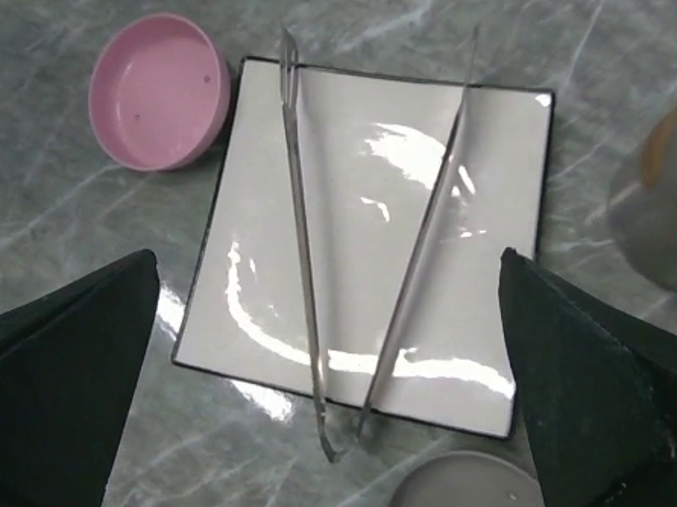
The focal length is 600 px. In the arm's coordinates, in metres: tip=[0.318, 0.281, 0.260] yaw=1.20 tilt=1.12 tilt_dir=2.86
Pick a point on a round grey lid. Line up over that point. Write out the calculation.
Round grey lid: at (466, 506)
Spot straight below the gripper: (410, 310)
Error right in the picture ≈ 0.031 m
Error up in the picture ≈ -0.115 m
Picture right, in the arm's axes = (cos(yaw), sin(yaw)) = (cos(1.20), sin(1.20)) = (0.362, 0.932)
Picture up, in the arm's axes = (-sin(yaw), cos(yaw)) = (-0.932, 0.362)
Move = error right * picture right + error up * picture up = 0.031 * (0.362, 0.932) + (-0.115) * (-0.932, 0.362) = (0.118, -0.013) m
Goal = tip + move = (0.318, 0.281) + (0.118, -0.013) = (0.436, 0.268) m
Length of the move = sqrt(0.118^2 + (-0.013)^2) = 0.119 m
Lined up already (within 0.02 m)? 0.119 >= 0.02, so no
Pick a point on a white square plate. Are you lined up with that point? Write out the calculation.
White square plate: at (372, 131)
Spot straight below the gripper: (410, 310)
Error right in the picture ≈ -0.022 m
Error up in the picture ≈ 0.119 m
Picture right, in the arm's axes = (cos(yaw), sin(yaw)) = (cos(1.20), sin(1.20)) = (0.362, 0.932)
Picture up, in the arm's axes = (-sin(yaw), cos(yaw)) = (-0.932, 0.362)
Move = error right * picture right + error up * picture up = -0.022 * (0.362, 0.932) + 0.119 * (-0.932, 0.362) = (-0.119, 0.023) m
Goal = tip + move = (0.318, 0.281) + (-0.119, 0.023) = (0.199, 0.304) m
Length of the move = sqrt((-0.119)^2 + 0.023^2) = 0.121 m
Lined up (within 0.02 m)? 0.121 >= 0.02, so no
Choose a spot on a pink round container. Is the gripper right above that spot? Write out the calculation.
Pink round container: at (160, 81)
Spot straight below the gripper: (410, 310)
Error right in the picture ≈ -0.182 m
Error up in the picture ≈ 0.170 m
Picture right, in the arm's axes = (cos(yaw), sin(yaw)) = (cos(1.20), sin(1.20)) = (0.362, 0.932)
Picture up, in the arm's axes = (-sin(yaw), cos(yaw)) = (-0.932, 0.362)
Move = error right * picture right + error up * picture up = -0.182 * (0.362, 0.932) + 0.170 * (-0.932, 0.362) = (-0.224, -0.108) m
Goal = tip + move = (0.318, 0.281) + (-0.224, -0.108) = (0.094, 0.173) m
Length of the move = sqrt((-0.224)^2 + (-0.108)^2) = 0.249 m
Lined up (within 0.02 m)? 0.249 >= 0.02, so no
